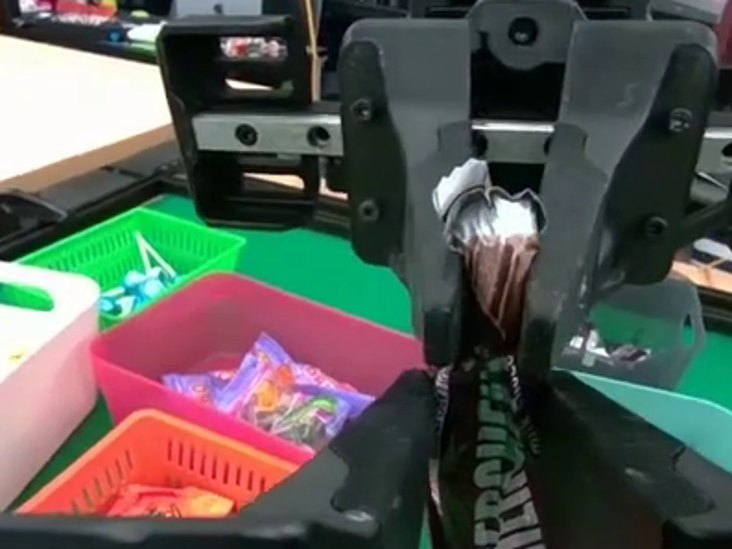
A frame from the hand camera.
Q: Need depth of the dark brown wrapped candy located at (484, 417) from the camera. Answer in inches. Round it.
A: 4 in
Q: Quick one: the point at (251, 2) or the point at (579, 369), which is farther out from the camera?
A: the point at (251, 2)
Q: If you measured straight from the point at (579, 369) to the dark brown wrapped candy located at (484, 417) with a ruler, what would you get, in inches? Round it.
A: 15 in
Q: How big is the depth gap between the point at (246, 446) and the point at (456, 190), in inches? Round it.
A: 8 in
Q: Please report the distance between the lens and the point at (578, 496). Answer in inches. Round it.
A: 3 in
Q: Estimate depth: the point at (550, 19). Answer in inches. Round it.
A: 6 in
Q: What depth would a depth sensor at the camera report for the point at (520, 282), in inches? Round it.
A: 4 in
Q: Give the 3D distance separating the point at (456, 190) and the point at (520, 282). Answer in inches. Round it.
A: 1 in
